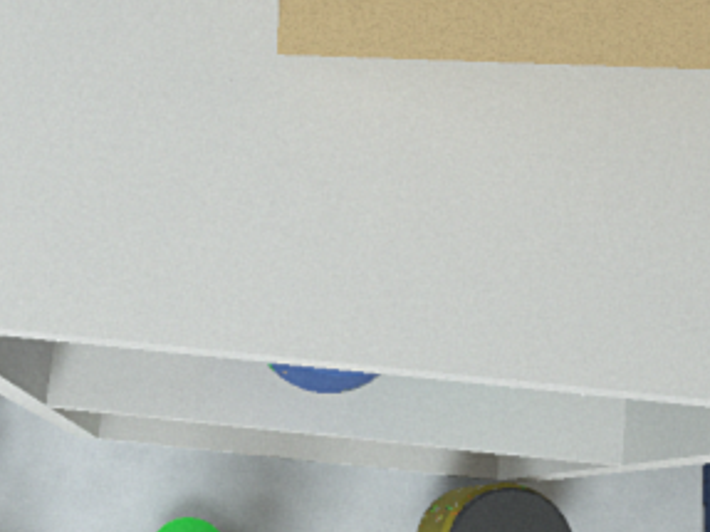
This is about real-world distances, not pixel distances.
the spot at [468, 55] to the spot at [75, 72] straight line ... 0.119 m
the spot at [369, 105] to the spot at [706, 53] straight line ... 0.098 m
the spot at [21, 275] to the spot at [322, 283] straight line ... 0.090 m
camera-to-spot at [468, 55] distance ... 0.393 m
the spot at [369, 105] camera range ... 0.393 m
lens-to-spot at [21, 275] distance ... 0.371 m
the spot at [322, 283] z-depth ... 0.381 m
